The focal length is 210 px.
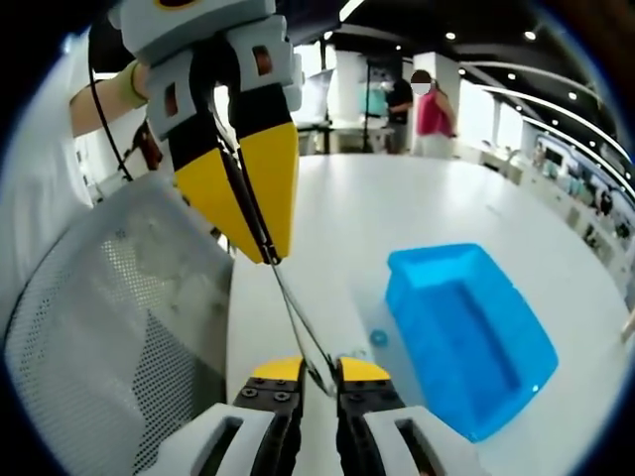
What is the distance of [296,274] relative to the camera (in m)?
0.24

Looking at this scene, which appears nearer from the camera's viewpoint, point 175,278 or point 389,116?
point 175,278

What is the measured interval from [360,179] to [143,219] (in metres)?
0.45

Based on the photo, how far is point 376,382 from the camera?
74 mm

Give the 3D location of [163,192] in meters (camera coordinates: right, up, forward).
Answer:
(-0.175, 0.069, 0.180)

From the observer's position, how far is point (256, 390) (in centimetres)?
6.6

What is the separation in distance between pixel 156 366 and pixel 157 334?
30 millimetres

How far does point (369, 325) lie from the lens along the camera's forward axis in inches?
7.18

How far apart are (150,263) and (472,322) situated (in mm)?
332

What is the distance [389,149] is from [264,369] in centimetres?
255.6

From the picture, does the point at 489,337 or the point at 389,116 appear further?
the point at 389,116

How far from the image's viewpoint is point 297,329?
175mm

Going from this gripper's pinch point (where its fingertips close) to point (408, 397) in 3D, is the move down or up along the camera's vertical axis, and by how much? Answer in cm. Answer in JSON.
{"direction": "down", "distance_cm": 4.9}

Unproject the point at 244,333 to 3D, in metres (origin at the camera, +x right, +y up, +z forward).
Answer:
(-0.069, -0.073, 0.176)

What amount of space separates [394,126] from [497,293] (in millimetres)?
2353

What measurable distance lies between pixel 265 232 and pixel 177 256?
178mm

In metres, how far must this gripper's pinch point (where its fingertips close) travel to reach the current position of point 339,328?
0.06

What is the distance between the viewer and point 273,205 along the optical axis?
0.07 metres

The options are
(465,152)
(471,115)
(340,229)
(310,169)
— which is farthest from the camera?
(471,115)

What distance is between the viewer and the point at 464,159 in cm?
225.4

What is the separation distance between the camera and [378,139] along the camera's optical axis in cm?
201.5

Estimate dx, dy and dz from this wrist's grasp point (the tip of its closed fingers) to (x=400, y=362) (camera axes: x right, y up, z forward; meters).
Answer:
(0.064, -0.029, 0.026)

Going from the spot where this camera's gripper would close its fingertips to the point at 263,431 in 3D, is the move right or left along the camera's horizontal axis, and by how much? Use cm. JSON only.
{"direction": "left", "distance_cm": 2.0}

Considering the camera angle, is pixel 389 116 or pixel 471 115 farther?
pixel 471 115

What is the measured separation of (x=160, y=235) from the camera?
0.576ft

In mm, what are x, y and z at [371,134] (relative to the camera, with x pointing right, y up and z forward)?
(528, 1230, 1849)

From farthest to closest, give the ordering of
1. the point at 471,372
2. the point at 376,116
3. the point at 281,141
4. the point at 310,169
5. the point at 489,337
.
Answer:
the point at 376,116 > the point at 310,169 > the point at 489,337 > the point at 471,372 > the point at 281,141
